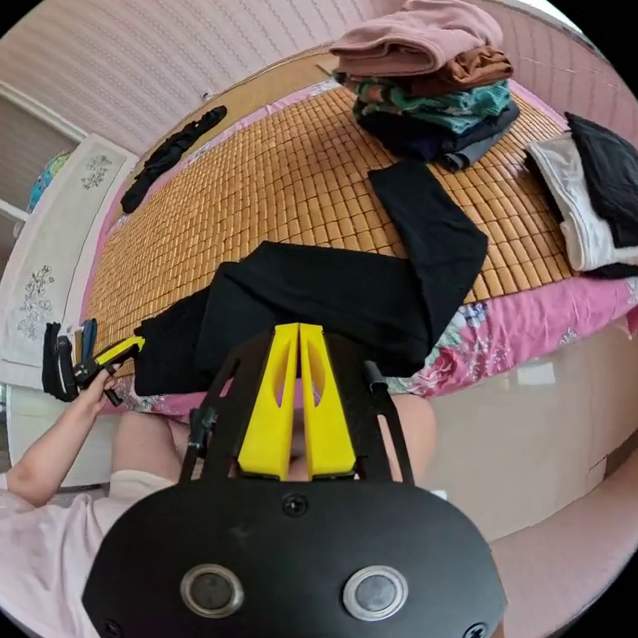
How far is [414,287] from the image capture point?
1.201 ft

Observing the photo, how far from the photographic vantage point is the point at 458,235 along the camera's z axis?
35.9 centimetres

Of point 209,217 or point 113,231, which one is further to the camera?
point 113,231

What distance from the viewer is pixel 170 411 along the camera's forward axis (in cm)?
52.8

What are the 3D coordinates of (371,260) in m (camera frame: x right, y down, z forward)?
(0.097, -0.106, 0.403)

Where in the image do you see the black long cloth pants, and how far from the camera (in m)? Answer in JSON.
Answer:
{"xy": [327, 297], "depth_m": 0.407}

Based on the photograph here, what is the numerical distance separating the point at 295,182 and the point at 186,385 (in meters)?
0.599

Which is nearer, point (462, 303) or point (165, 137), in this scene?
point (462, 303)

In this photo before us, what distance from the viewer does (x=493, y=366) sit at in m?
0.329

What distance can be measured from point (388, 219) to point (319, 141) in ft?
1.282

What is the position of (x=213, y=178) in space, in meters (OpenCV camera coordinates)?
(-0.388, -0.540, 0.719)

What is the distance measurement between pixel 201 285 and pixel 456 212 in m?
0.624

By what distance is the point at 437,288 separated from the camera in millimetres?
347

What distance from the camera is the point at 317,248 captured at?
1.457ft

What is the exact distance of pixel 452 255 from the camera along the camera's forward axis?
354 millimetres

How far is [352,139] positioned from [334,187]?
20.8 centimetres

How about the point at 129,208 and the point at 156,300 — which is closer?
the point at 156,300

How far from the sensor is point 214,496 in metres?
0.041
